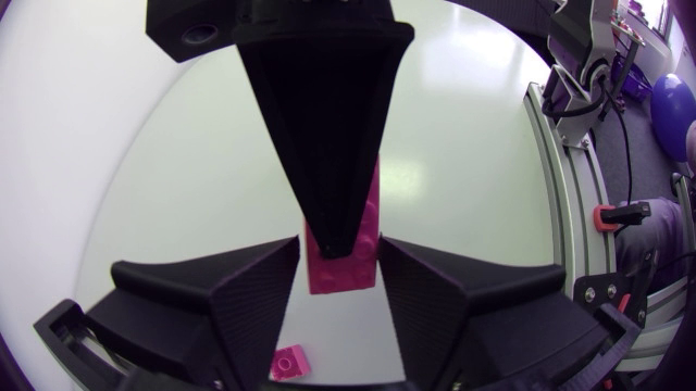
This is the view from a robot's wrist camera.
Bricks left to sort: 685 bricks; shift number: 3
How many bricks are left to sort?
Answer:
There are 685 bricks left to sort.
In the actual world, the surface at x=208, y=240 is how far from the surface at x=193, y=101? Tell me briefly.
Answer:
Approximately 374 mm.
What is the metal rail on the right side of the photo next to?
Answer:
The metal rail is next to the pale work surface.
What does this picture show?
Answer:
A black robot gripper is over a pale, shiny work surface with pink toy bricks, with metal framing and a blue balloon-like object off to the right.
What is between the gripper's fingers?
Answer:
A long magenta toy brick
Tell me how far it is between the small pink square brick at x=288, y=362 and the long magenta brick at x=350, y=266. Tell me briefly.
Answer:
Straight line: 158 mm.
